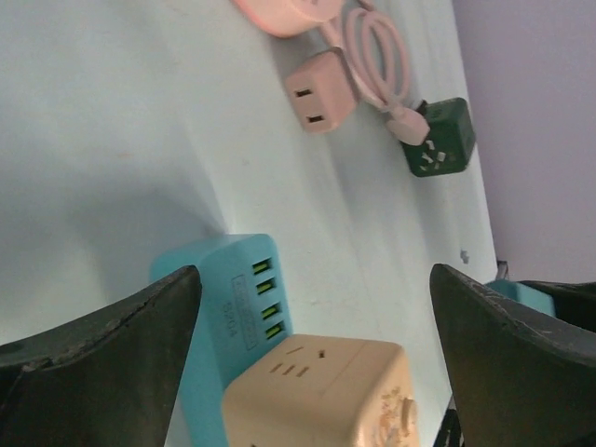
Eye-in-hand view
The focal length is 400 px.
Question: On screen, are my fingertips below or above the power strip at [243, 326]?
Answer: above

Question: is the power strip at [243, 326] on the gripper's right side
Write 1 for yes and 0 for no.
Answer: 0

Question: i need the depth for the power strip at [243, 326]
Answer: 6.6in

